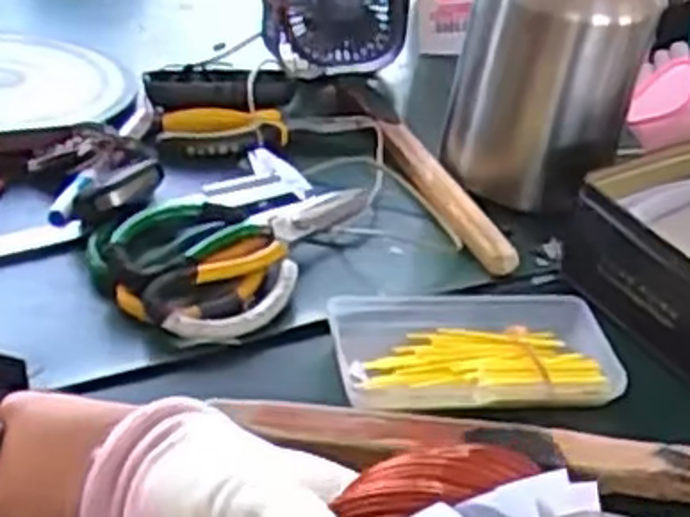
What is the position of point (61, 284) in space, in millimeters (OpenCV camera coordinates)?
(-163, 14, 629)

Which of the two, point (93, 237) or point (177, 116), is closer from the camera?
point (93, 237)

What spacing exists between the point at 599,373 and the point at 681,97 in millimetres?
294

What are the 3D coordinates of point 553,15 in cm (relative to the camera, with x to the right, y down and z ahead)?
(13.2, -15.4, 67.0)

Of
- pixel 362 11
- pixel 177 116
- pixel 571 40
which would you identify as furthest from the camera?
pixel 362 11

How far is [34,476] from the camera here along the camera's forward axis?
13.74 inches

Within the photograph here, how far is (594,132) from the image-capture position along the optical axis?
2.361 ft

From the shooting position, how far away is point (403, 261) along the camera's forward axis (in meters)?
0.69

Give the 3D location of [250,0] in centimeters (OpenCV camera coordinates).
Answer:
(-10.3, -28.2, 115.7)

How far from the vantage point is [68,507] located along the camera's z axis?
346 mm

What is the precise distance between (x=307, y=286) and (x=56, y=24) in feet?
1.53

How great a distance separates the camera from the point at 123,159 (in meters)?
0.72

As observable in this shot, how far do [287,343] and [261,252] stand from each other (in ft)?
0.21

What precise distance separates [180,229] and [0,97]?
22.8 cm

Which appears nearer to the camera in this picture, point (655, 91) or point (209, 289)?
point (209, 289)

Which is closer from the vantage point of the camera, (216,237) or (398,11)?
(216,237)

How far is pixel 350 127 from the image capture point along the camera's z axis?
78.5 cm

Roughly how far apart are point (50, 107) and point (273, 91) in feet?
0.55

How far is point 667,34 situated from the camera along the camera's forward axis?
0.94 meters

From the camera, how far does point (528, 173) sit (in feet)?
2.47

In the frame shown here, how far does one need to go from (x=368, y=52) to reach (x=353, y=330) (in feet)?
1.10

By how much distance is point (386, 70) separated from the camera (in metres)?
0.90

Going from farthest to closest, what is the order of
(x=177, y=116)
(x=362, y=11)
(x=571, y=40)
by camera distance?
1. (x=362, y=11)
2. (x=177, y=116)
3. (x=571, y=40)
